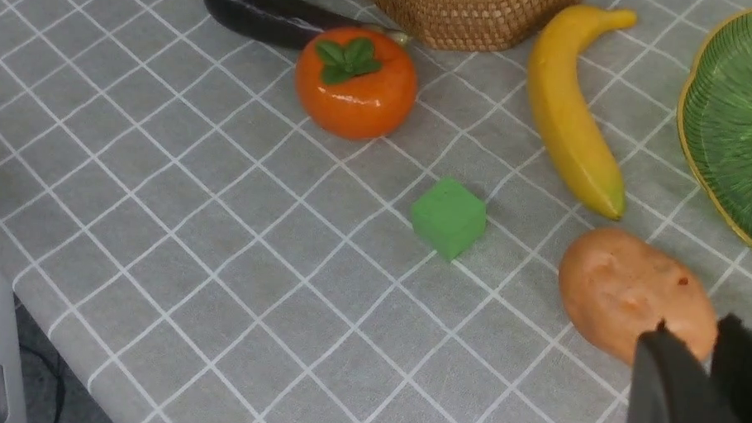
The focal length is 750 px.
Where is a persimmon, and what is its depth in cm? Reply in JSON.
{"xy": [354, 73], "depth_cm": 50.7}
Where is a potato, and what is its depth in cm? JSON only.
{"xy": [626, 286], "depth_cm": 41.4}
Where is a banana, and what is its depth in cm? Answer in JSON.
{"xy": [582, 158], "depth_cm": 49.2}
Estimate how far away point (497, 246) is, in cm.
49.6
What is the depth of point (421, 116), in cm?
55.6
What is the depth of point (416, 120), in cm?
55.4
